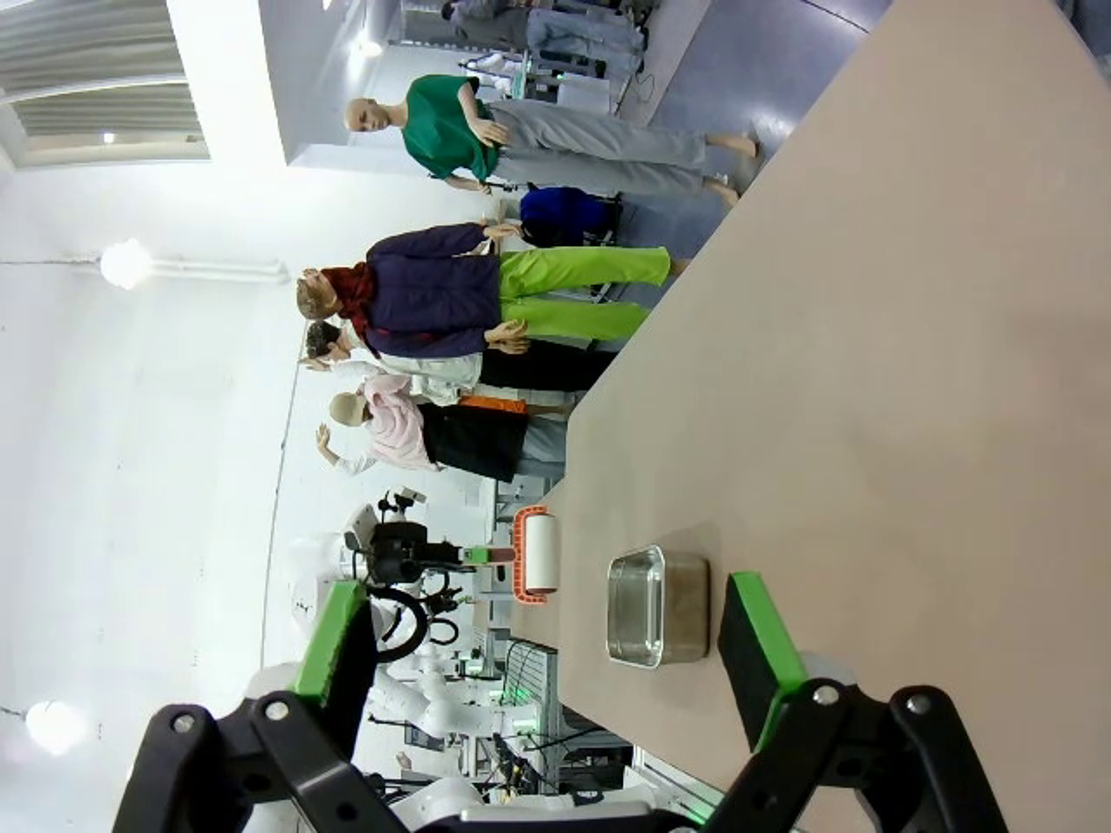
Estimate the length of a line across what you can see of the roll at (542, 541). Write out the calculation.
Actual span ≈ 10.4 cm
Endpoints: (542, 514), (542, 592)
Apparent span = 592 - 514 = 78 px
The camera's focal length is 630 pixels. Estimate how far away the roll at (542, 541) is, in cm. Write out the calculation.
Depth = focal length × actual span / apparent span = 630 × 10.4 / 78 = 84.0 cm
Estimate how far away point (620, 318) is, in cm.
279.9
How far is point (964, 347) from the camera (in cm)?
32.1
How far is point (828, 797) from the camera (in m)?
0.37
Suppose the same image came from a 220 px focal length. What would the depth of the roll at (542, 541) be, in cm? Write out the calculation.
Depth = focal length × actual span / apparent span = 220 × 10.4 / 78 = 29.3 cm
